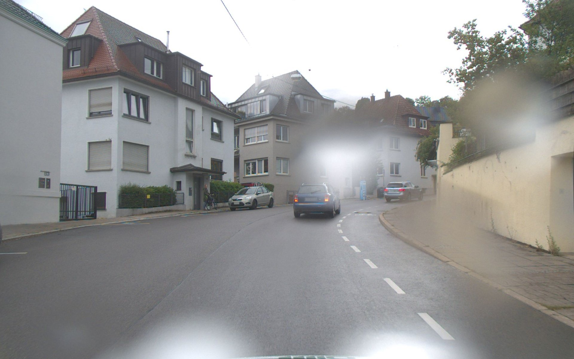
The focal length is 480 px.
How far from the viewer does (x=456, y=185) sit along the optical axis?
1686cm

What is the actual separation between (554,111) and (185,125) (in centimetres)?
2629

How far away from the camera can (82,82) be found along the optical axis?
1127 inches

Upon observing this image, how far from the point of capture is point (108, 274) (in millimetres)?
8017

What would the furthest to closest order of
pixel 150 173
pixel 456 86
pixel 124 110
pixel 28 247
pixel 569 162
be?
pixel 150 173
pixel 124 110
pixel 456 86
pixel 28 247
pixel 569 162

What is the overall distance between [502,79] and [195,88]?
24704mm

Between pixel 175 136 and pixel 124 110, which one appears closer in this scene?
pixel 124 110

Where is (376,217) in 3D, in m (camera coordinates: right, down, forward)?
(3.60, 1.64, 20.56)

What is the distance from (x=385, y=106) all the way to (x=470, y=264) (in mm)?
58038

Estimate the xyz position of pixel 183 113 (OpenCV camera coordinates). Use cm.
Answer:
(-745, -410, 3315)

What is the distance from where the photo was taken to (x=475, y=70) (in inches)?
553

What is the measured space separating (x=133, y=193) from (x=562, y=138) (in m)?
23.0

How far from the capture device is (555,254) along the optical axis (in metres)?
9.81

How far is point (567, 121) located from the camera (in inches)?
384

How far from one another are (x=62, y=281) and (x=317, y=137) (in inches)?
1699

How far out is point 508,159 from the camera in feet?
40.3

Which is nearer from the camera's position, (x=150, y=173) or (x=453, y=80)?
(x=453, y=80)

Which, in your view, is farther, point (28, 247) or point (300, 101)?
point (300, 101)

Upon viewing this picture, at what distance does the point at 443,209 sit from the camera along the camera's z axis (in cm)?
1920

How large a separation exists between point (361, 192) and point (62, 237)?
35691 mm

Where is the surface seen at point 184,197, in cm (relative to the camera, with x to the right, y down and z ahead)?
(-716, 136, 3215)

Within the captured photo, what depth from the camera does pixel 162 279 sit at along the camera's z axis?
7.51 m

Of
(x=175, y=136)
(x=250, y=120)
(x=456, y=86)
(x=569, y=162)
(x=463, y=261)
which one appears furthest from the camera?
(x=250, y=120)
